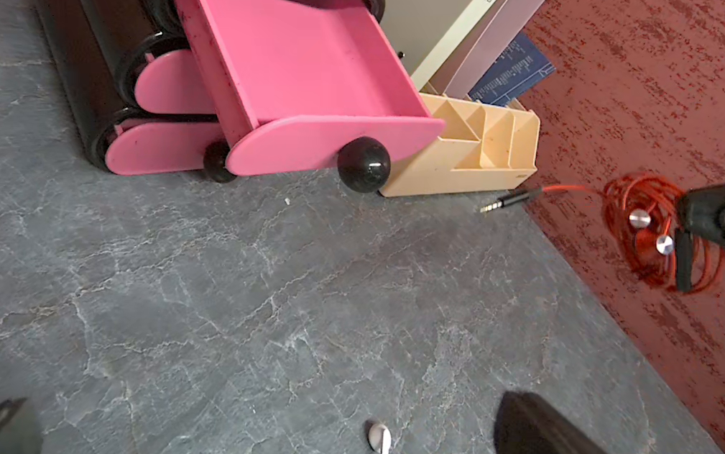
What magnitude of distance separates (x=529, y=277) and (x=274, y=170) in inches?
18.67

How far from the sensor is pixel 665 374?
77.3cm

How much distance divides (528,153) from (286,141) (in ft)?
1.94

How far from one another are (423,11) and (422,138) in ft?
0.74

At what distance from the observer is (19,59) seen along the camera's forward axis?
325 mm

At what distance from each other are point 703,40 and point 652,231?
0.54 m

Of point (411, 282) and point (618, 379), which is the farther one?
point (618, 379)

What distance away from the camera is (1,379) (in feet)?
0.73

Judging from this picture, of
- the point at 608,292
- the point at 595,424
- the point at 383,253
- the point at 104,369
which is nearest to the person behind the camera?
the point at 104,369

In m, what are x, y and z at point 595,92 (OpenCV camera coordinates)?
(0.330, -0.189, 0.762)

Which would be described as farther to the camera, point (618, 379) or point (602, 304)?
point (602, 304)

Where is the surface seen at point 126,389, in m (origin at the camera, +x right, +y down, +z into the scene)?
(-0.130, 0.083, 0.261)

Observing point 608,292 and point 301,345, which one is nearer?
point 301,345

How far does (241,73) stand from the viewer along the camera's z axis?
0.27 metres

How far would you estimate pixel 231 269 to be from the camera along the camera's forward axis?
355 mm

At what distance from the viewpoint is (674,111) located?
0.72 m

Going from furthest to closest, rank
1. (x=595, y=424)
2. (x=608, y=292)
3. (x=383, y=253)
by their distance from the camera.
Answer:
(x=608, y=292), (x=595, y=424), (x=383, y=253)

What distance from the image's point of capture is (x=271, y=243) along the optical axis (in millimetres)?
399

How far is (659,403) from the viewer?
0.66 metres

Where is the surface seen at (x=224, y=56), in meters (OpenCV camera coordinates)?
(-0.067, -0.077, 0.218)

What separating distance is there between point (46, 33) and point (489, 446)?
0.46m

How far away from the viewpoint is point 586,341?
64.6 cm

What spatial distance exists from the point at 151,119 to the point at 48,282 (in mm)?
113
